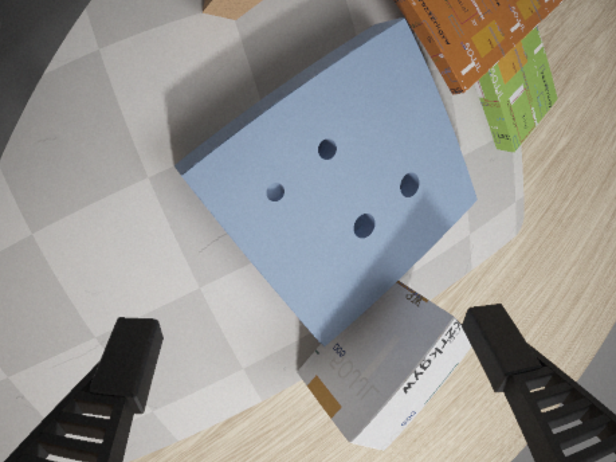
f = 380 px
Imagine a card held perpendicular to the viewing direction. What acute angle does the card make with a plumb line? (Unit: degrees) 58
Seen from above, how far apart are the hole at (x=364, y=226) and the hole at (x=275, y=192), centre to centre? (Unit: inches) 1.9
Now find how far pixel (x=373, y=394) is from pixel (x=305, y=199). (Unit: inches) 4.0
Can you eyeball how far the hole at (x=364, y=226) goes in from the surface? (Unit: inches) 0.4
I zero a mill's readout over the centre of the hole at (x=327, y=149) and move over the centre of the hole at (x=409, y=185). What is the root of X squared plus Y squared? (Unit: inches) 2.0
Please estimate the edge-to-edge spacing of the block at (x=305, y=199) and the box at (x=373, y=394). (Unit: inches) 0.2
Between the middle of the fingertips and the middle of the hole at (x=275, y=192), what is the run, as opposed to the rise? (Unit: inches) 0.9
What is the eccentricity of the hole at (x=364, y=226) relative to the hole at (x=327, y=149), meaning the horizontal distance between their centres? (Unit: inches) 1.7
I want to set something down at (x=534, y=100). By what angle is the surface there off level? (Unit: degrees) 0
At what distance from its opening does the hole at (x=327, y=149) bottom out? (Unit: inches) 0.6
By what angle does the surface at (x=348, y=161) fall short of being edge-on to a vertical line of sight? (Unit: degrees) 90
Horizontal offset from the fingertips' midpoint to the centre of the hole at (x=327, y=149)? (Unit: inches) 2.1
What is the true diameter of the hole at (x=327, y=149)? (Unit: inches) 0.4
